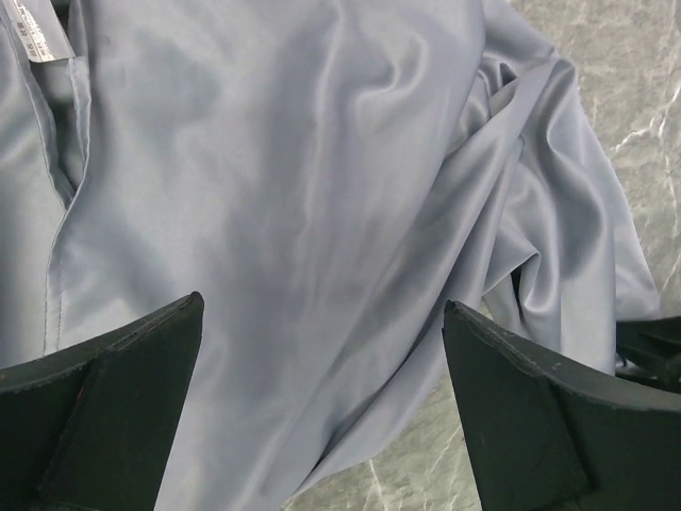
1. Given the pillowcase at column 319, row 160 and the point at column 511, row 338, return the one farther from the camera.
pillowcase at column 319, row 160
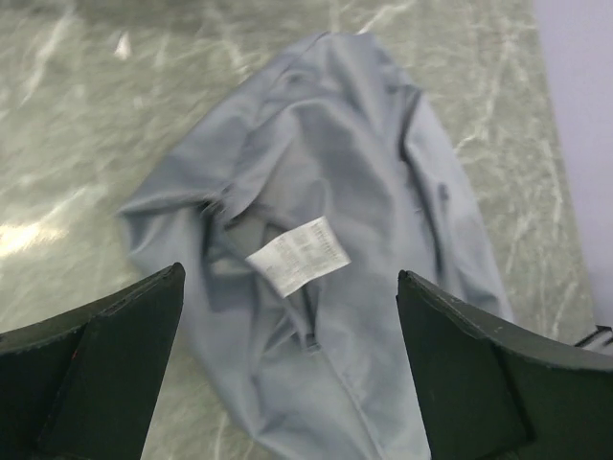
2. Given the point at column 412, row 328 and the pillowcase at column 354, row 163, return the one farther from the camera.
pillowcase at column 354, row 163
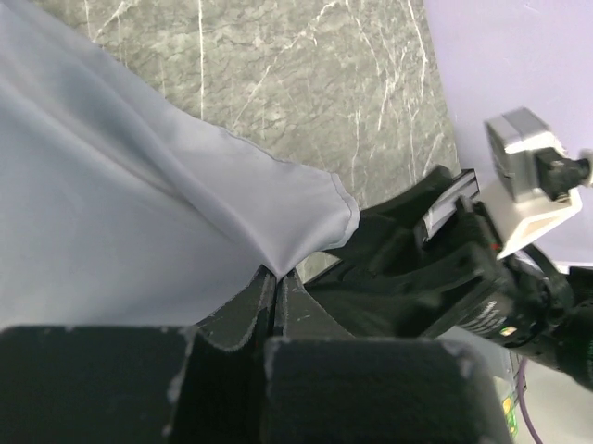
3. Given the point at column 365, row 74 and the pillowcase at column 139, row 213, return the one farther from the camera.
point at column 365, row 74
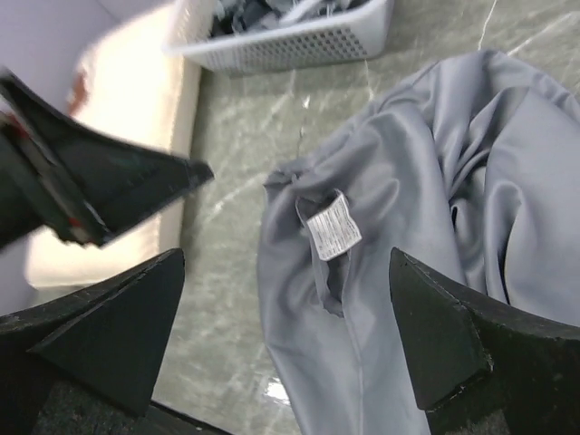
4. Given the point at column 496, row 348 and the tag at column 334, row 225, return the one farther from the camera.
tag at column 334, row 225
